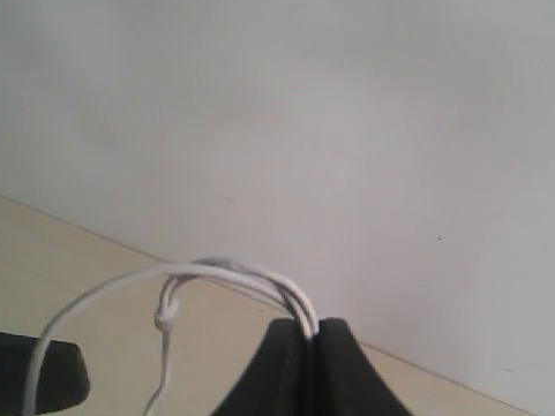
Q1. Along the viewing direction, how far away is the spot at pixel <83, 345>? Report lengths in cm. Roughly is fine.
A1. Around 64 centimeters.

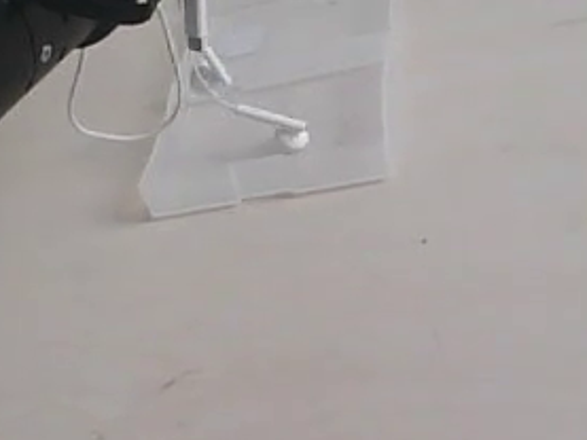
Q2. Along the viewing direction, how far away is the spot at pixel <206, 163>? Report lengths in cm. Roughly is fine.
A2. Around 49 centimeters.

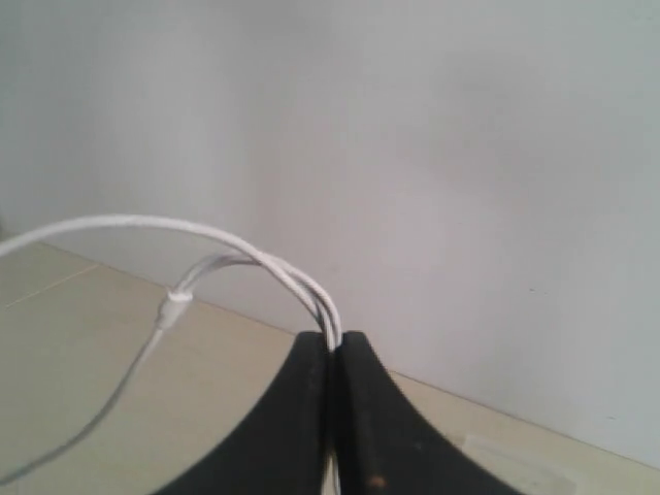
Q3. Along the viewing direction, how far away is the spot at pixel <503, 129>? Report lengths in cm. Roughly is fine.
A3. Around 47 centimeters.

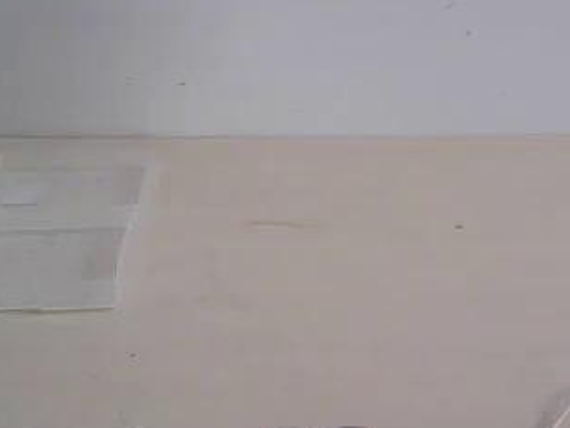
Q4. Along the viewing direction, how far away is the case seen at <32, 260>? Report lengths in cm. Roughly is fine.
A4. Around 56 centimeters.

